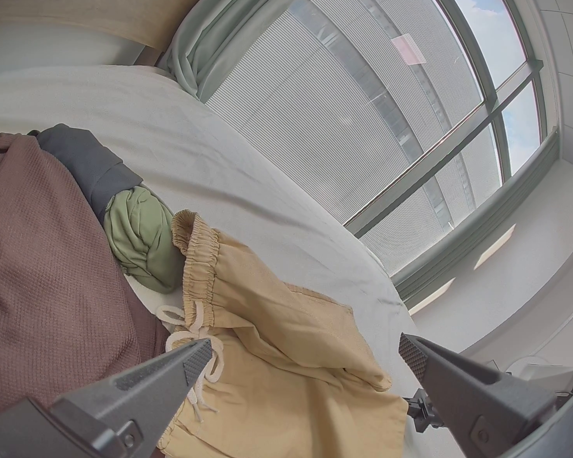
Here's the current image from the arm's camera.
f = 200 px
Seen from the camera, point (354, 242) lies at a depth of 1.25 m.
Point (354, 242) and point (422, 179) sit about 0.69 m from each other.
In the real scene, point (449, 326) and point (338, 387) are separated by 1.97 m, point to point.
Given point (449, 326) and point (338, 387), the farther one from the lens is point (449, 326).
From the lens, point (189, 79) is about 0.77 m away.
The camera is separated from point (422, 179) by 1.23 m.
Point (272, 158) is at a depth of 1.21 m.
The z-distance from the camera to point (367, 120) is 1.13 m.
